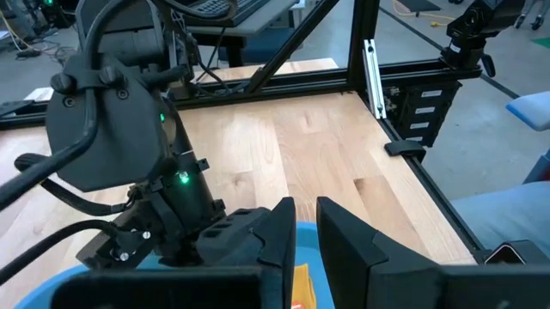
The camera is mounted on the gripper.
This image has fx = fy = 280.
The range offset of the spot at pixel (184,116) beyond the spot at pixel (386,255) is 48.8 cm.
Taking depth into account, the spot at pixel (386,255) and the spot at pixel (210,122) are 50.1 cm apart.
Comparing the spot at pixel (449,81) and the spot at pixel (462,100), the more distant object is the spot at pixel (462,100).
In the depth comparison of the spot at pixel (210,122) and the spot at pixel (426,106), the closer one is the spot at pixel (210,122).
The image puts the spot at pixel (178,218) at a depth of 22.8 cm.
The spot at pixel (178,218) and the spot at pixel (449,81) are 62.3 cm apart.
